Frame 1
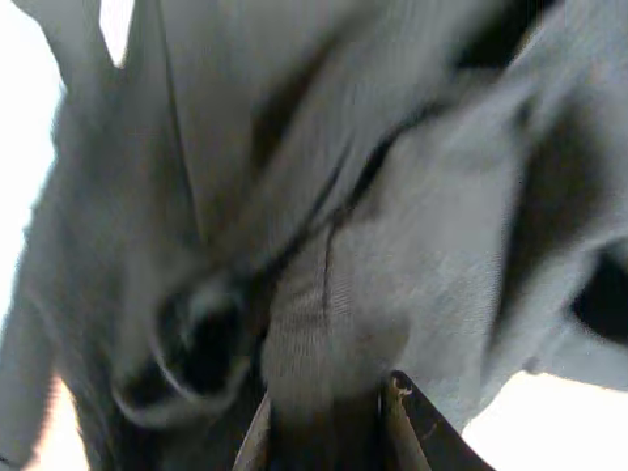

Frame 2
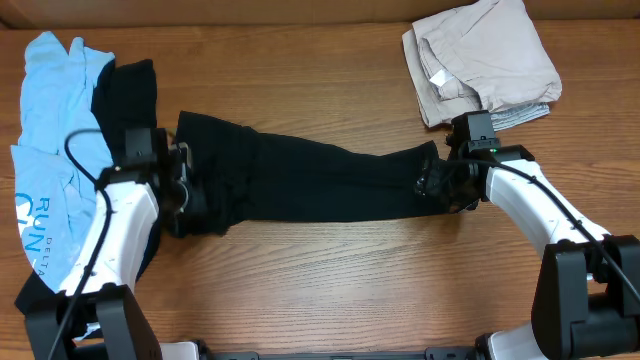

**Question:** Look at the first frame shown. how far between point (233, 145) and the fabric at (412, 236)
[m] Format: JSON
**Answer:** {"answer_m": 0.059}

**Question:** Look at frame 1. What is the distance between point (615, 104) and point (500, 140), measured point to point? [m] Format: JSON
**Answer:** {"answer_m": 0.040}

